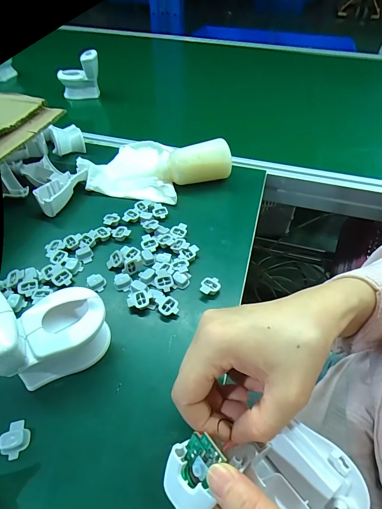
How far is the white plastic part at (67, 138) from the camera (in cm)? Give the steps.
Opposite edges: (45, 140), (84, 140)
True size ≈ 7.0 cm
Apparent size = 84 - 45 = 39 px
Focal length ≈ 300 px
Depth = focal length · true size / apparent size = 300 · 7.0 / 39 = 53.8 cm
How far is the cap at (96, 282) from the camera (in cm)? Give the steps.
Opposite edges: (86, 283), (106, 283)
True size ≈ 2.4 cm
Apparent size = 106 - 86 = 20 px
Depth = focal length · true size / apparent size = 300 · 2.4 / 20 = 36.0 cm
